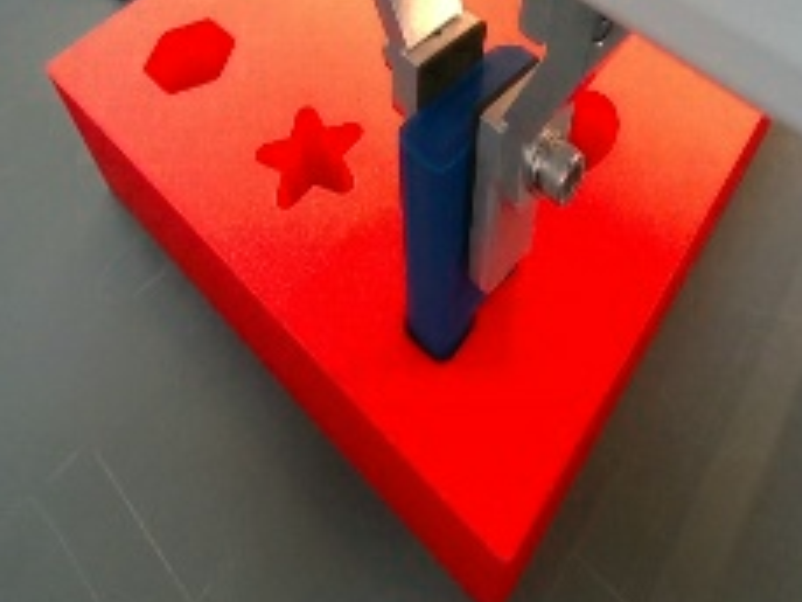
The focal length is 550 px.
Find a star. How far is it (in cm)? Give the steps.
Location: (316, 152)
Opposite edges: (266, 165), (354, 141)
Apparent size = √((354 − 266)² + (165 − 141)²) = 91 px
Real size ≈ 3.2 cm
Depth = focal length × real size ÷ apparent size = 550 × 3.2 ÷ 91 = 19.3 cm
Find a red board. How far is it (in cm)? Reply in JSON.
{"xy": [478, 453], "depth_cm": 14.5}
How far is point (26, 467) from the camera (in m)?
0.20
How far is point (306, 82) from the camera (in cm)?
20.8
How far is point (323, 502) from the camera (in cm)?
19.1
